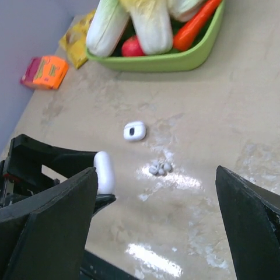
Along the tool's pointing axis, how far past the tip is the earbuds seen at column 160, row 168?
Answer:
7 in.
